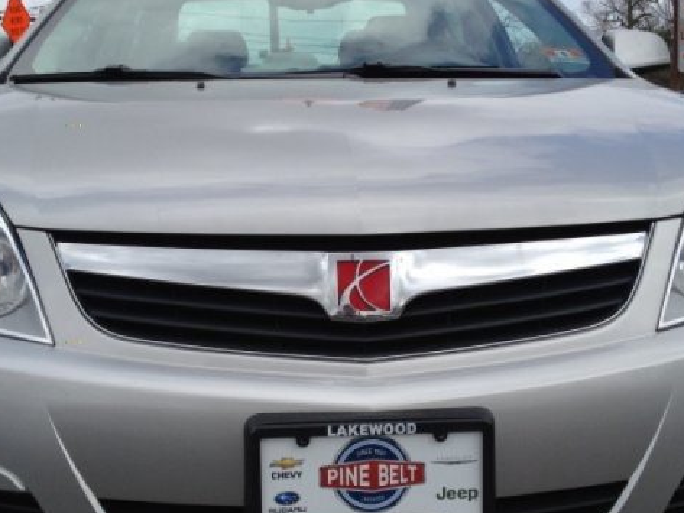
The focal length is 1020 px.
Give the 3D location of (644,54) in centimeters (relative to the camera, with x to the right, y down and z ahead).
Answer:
(86, -58, 291)

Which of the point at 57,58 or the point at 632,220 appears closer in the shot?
the point at 632,220

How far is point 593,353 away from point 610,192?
0.88 feet

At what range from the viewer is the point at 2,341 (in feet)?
4.98

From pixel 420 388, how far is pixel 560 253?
31 cm

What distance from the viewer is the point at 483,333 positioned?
153 centimetres

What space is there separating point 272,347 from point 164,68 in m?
1.10

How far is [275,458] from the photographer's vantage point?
144 centimetres

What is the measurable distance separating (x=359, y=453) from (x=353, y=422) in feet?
0.16

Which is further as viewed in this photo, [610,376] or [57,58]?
[57,58]

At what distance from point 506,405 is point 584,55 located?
1408 mm

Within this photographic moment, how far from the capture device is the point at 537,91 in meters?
2.17

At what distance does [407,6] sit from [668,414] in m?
1.53

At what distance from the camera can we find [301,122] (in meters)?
1.84

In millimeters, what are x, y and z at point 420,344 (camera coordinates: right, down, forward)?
(116, 131, 1515)

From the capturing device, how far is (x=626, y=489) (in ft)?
4.96

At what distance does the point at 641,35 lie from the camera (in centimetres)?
300

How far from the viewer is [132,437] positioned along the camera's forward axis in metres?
1.44

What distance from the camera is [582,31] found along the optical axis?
9.02 ft

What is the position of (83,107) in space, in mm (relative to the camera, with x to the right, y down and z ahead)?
(-496, -285, 1972)
